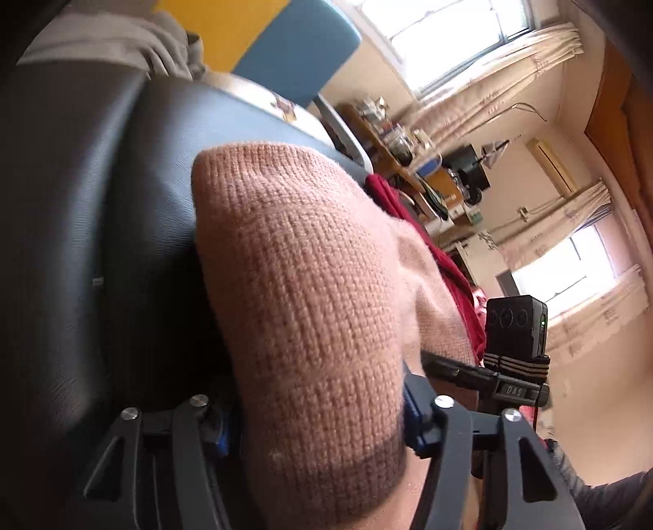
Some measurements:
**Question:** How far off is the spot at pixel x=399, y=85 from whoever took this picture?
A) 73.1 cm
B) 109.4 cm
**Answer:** B)

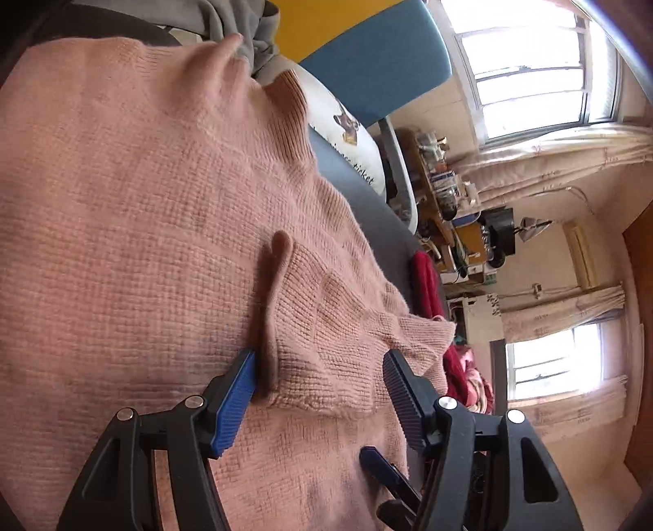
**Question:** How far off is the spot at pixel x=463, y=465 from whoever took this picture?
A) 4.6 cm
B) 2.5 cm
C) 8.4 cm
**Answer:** A)

